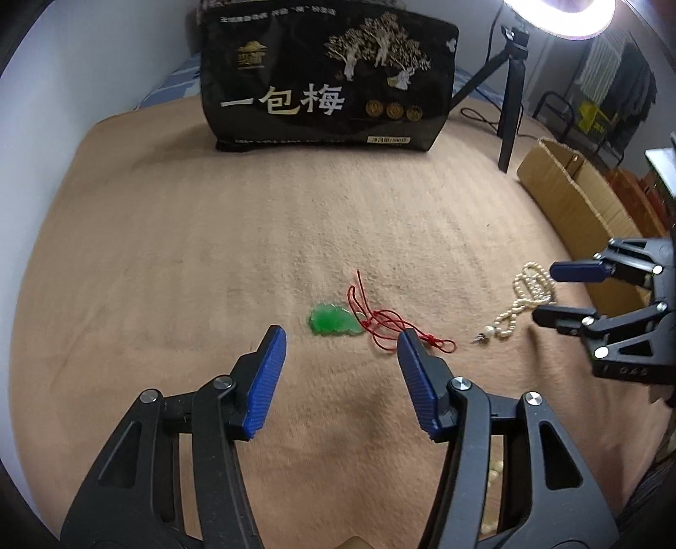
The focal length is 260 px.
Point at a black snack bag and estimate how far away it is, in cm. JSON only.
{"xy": [325, 80], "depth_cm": 18.8}
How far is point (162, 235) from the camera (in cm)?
16.5
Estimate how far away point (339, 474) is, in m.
0.10
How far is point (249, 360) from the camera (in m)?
0.09
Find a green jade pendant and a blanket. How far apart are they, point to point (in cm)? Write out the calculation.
Green jade pendant: at (334, 322), depth ≈ 14.7 cm
Blanket: at (169, 254), depth ≈ 15.7 cm
Difference across the image ≈ 12.5 cm
Depth difference = 15.7 − 14.7 = 1.0 cm
Straight-line distance = √(difference across the image² + depth difference²) = √(12.5² + 1.0²) = 12.5 cm
